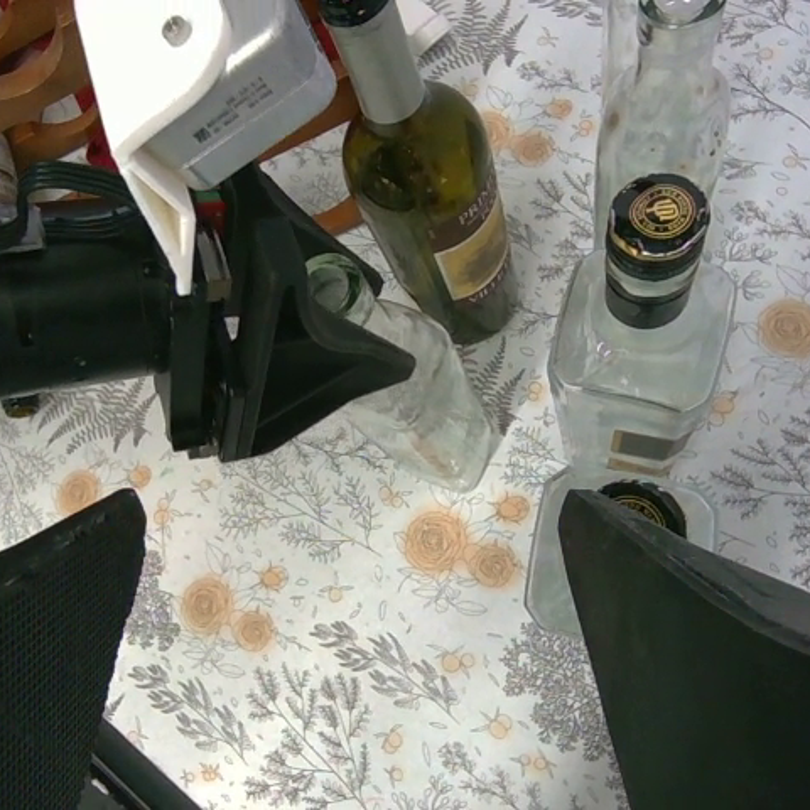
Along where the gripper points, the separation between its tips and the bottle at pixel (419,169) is 0.222 m.
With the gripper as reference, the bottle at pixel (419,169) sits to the right.
